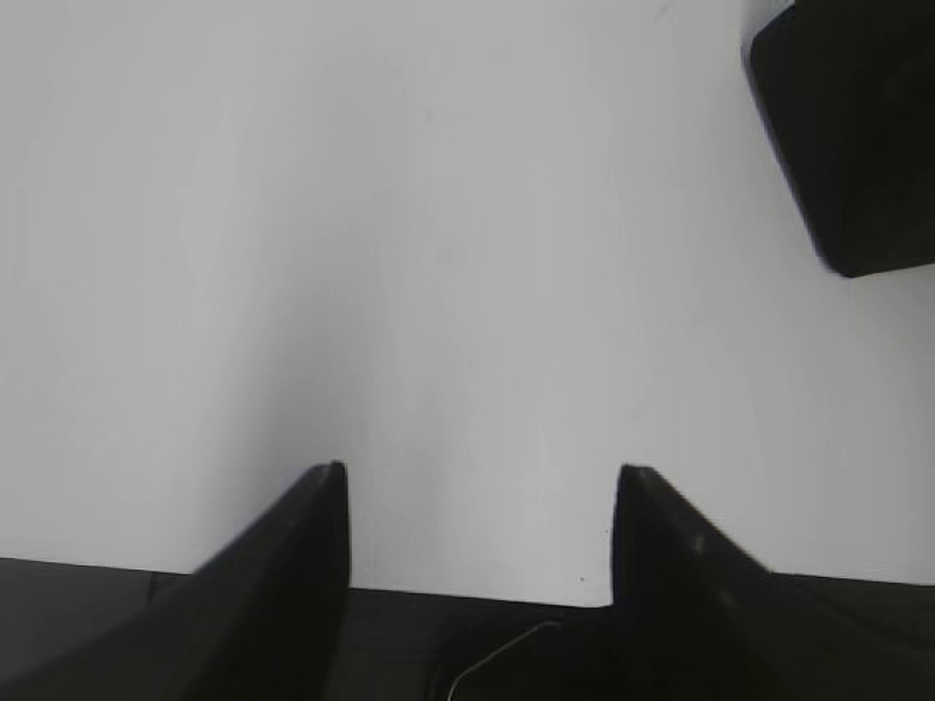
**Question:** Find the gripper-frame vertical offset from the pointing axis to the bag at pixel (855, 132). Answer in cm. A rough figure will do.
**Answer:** up: 4

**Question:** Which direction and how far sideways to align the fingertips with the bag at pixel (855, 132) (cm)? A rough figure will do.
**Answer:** right: 19

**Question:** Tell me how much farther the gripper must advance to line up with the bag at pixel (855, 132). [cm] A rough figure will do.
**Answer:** 27

